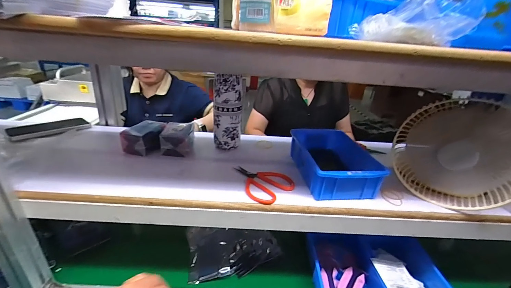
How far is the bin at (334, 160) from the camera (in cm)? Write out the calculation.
Opposite edges: (298, 169), (389, 169)
Actual span across the line of sight ≈ 19.1 cm
Span in pixels = 389 − 298 = 91 px
Focal length ≈ 240 px
Depth = focal length × actual span / span in pixels = 240 × 19.1 / 91 = 50.4 cm
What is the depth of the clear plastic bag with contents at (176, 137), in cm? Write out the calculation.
Opposite edges: (159, 139), (194, 139)
Actual span across the line of sight ≈ 8.2 cm
Span in pixels = 194 − 159 = 35 px
Depth = focal length × actual span / span in pixels = 240 × 8.2 / 35 = 56.2 cm
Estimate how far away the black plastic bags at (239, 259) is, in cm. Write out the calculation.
Opposite edges: (189, 255), (282, 252)
Actual span across the line of sight ≈ 22.4 cm
Span in pixels = √((282 − 189)² + (255 − 252)²) = 93 px
Depth = focal length × actual span / span in pixels = 240 × 22.4 / 93 = 57.8 cm
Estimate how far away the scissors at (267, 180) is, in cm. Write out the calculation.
Opposite edges: (233, 168), (290, 178)
Actual span across the line of sight ≈ 11.3 cm
Span in pixels = √((290 − 233)² + (178 − 168)²) = 58 px
Depth = focal length × actual span / span in pixels = 240 × 11.3 / 58 = 46.8 cm
